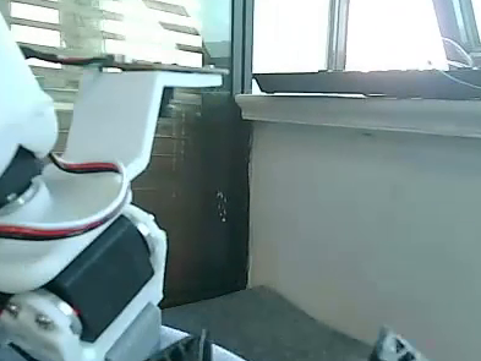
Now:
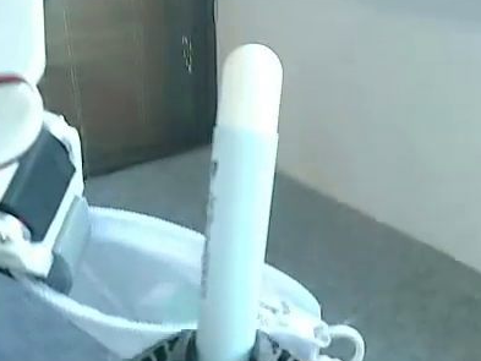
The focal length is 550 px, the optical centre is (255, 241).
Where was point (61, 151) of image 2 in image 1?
moved
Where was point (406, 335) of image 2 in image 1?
out of view
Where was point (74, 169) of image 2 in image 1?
moved
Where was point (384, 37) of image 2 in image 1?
[411, 190]
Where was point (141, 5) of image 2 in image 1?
[182, 165]
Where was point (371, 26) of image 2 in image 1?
[397, 180]
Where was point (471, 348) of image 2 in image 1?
out of view
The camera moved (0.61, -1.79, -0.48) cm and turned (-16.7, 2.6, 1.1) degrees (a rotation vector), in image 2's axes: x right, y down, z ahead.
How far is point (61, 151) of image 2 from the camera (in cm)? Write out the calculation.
In image 1: it moved, so can't triangulate
Estimated depth: about 18.8 cm
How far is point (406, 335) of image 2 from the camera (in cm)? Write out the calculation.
In image 1: out of view, so can't triangulate
Estimated depth: about 45.6 cm
